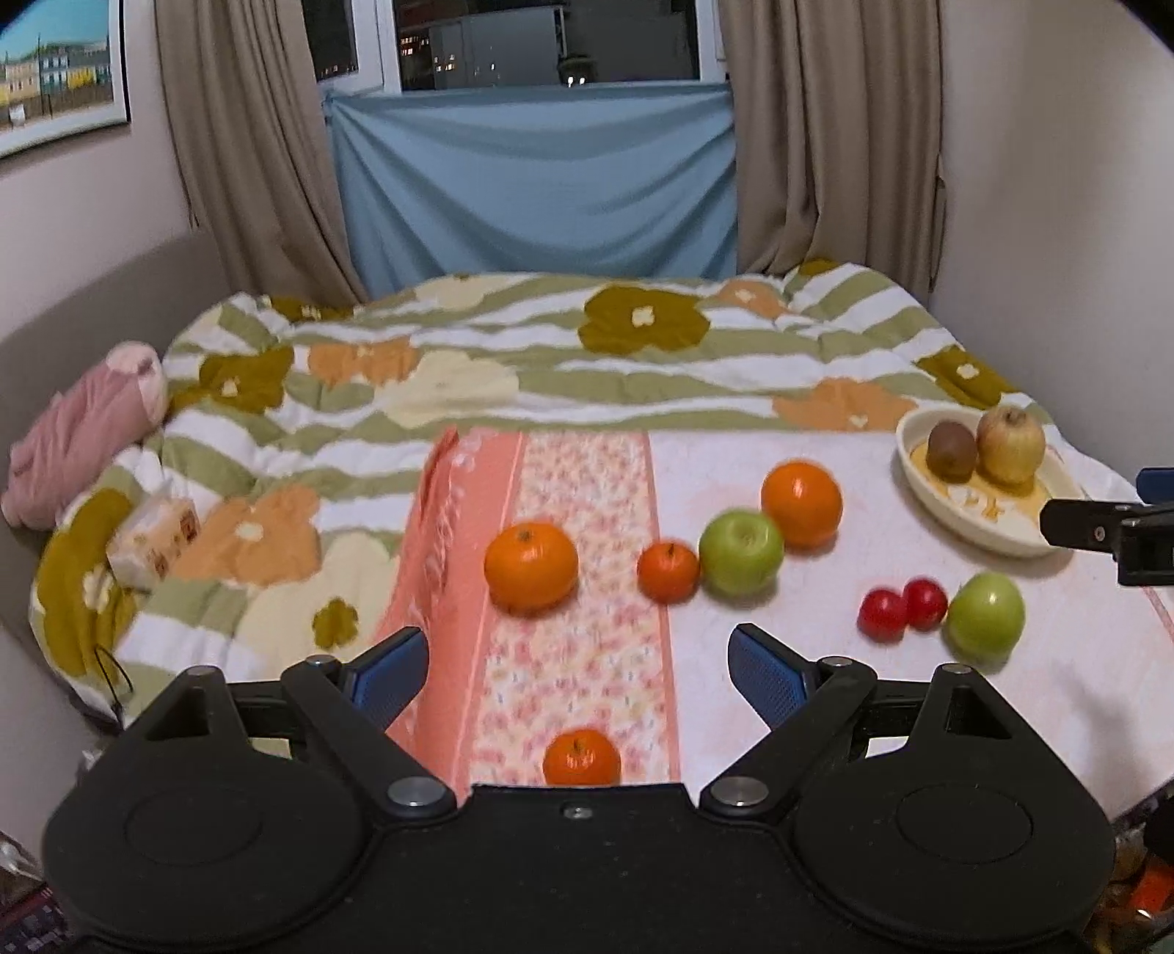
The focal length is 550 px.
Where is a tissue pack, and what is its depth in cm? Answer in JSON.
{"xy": [155, 540], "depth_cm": 58.0}
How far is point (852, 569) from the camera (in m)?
0.351
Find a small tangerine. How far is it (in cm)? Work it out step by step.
Pixel: (666, 571)
Endpoints: (668, 539), (668, 605)
Apparent size = 605 - 539 = 66 px
Actual size ≈ 4.1 cm
Distance from the camera = focal length * actual size / apparent size = 550 * 4.1 / 66 = 34.2 cm
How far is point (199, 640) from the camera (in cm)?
54.1
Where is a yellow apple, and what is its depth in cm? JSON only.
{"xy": [1011, 446], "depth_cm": 36.4}
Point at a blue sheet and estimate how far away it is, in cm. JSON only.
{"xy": [536, 177], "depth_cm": 136.1}
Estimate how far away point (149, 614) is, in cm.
53.8
